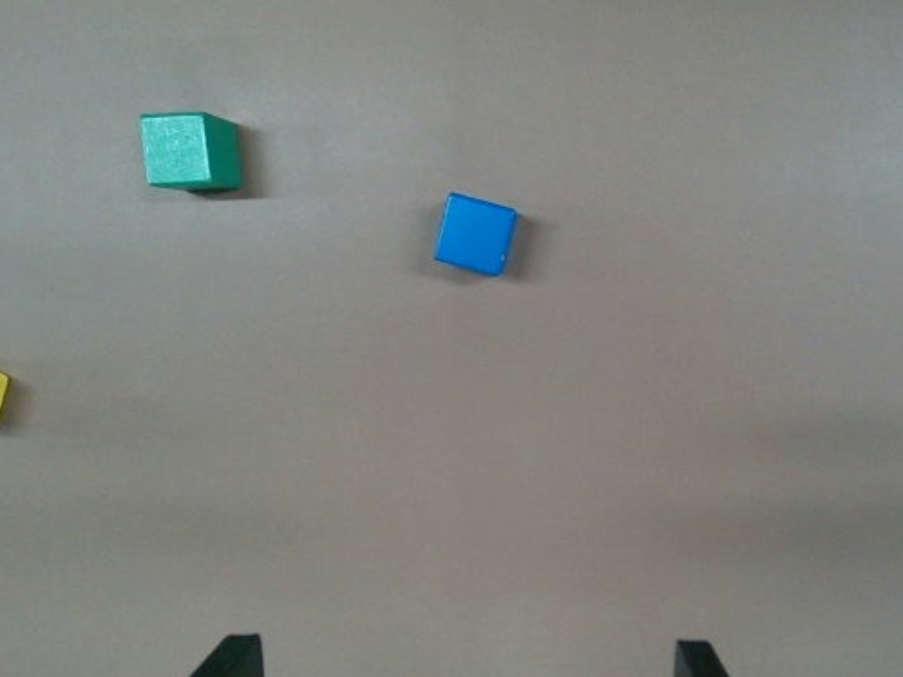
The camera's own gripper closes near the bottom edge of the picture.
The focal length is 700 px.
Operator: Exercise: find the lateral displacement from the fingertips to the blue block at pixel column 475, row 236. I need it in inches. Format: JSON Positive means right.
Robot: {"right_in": -0.7}
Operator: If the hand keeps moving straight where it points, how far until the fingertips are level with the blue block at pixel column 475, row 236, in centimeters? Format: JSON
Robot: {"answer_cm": 34.0}
